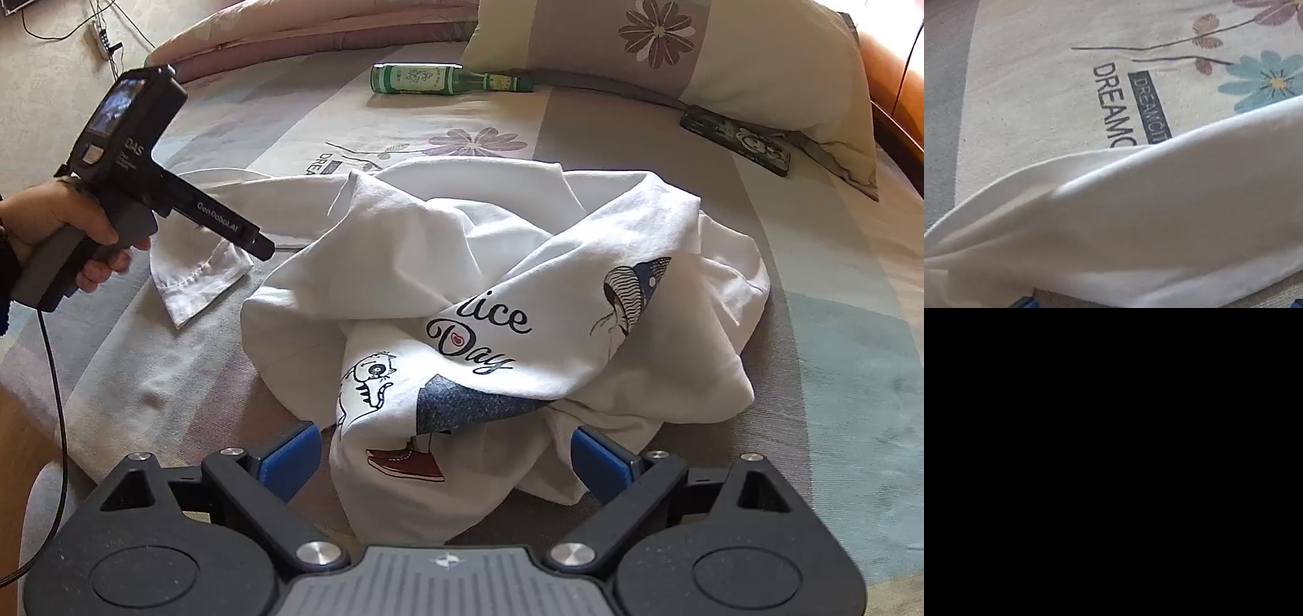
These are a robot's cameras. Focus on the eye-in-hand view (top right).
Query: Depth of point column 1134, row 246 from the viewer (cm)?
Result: roughly 16.2 centimetres
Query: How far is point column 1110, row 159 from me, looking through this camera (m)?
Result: roughly 0.173 metres
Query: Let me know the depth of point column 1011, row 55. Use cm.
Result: roughly 29.1 centimetres
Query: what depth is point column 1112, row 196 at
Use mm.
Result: roughly 161 millimetres
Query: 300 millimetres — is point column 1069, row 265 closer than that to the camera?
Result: yes
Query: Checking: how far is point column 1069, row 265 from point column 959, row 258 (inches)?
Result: roughly 2.0 inches
